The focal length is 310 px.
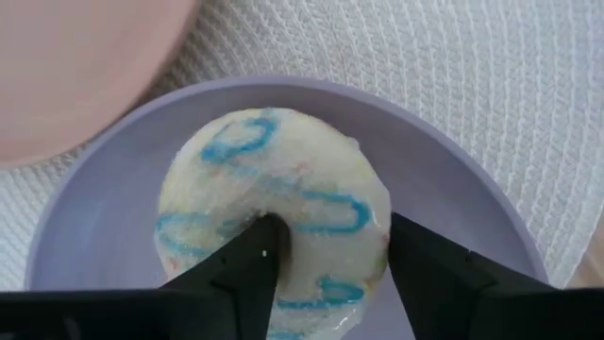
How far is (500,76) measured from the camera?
4.45 inches

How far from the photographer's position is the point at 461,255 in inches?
2.86

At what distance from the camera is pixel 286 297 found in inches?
3.80

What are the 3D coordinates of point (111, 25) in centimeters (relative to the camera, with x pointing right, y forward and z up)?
(-7.7, 12.2, 5.9)

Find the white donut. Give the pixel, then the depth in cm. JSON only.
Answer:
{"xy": [317, 253], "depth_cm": 9.3}

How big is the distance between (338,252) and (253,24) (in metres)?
0.09

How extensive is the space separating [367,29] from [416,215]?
0.240ft

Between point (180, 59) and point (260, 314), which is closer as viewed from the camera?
point (260, 314)

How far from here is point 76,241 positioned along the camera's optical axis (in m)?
0.12

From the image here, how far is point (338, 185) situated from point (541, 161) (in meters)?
0.08

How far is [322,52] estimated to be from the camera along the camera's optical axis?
0.394 ft

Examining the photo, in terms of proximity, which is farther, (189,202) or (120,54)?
(120,54)

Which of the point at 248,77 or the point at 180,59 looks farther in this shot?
the point at 180,59

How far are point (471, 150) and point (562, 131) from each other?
0.03 m

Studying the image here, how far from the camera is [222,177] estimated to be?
94mm

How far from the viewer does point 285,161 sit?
9.1cm

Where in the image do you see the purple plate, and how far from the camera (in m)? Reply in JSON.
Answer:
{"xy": [453, 202], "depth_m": 0.108}

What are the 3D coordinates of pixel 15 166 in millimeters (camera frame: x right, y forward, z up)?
(-110, 116, 2)

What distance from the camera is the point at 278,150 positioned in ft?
0.30
